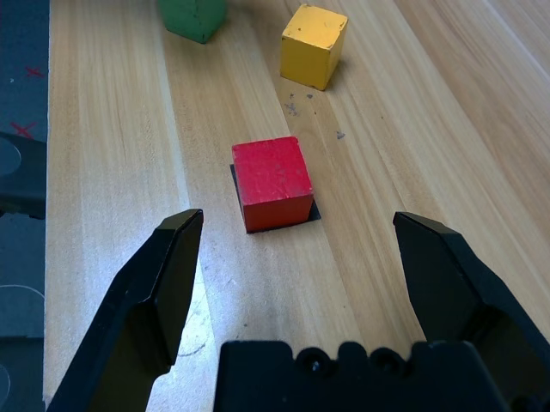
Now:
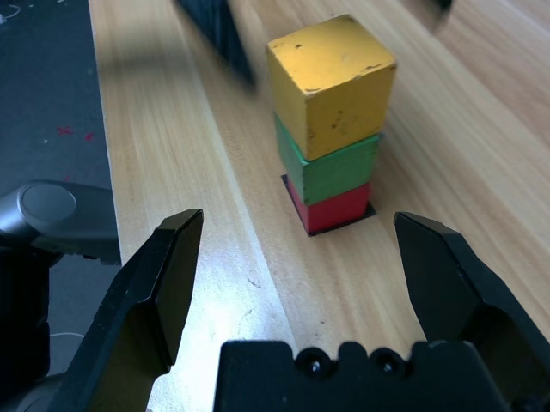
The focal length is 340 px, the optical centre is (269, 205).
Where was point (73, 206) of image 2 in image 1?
[18, 162]
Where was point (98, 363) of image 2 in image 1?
on the gripper
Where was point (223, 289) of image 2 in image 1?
hidden
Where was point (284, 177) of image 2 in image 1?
[232, 166]
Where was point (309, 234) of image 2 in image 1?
[248, 232]
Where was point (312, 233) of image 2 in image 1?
[252, 230]
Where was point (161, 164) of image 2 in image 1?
[104, 134]
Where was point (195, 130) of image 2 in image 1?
[147, 102]
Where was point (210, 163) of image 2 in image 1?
[158, 140]
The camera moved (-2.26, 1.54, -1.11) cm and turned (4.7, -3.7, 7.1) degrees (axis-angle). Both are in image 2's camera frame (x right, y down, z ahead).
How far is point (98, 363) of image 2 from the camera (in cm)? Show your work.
In image 1: it moves with the camera, so can't triangulate
Estimated depth ≈ 6.4 cm
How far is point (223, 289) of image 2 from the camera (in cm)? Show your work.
In image 1: hidden, so can't triangulate
Estimated depth ≈ 21.0 cm
